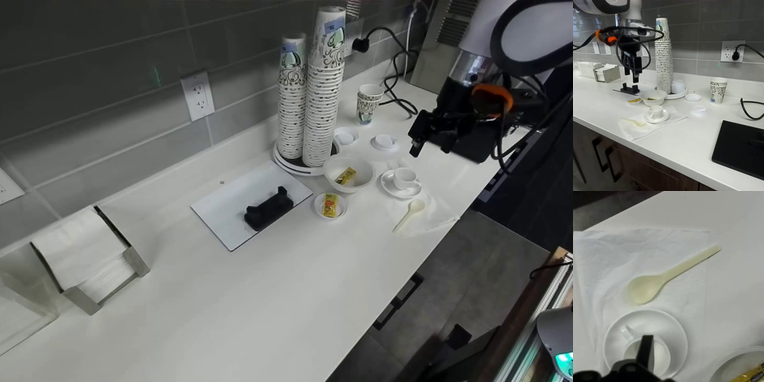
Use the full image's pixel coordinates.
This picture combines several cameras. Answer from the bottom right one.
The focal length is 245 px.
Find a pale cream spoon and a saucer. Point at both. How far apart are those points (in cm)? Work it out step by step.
Pale cream spoon: at (663, 278), depth ≈ 34.6 cm
Saucer: at (676, 331), depth ≈ 36.8 cm
Gap in the image plane ≈ 7.8 cm
Depth gap = 36.8 − 34.6 = 2.2 cm
Total distance = √(gap in the image plane² + depth gap²) = √(7.8² + 2.2²) = 8.1 cm
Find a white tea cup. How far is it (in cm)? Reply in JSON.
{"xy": [661, 359], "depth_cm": 36.6}
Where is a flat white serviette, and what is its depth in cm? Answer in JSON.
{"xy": [609, 254], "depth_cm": 32.7}
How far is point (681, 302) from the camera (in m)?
0.362
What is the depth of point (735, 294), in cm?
37.1
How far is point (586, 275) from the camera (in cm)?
33.2
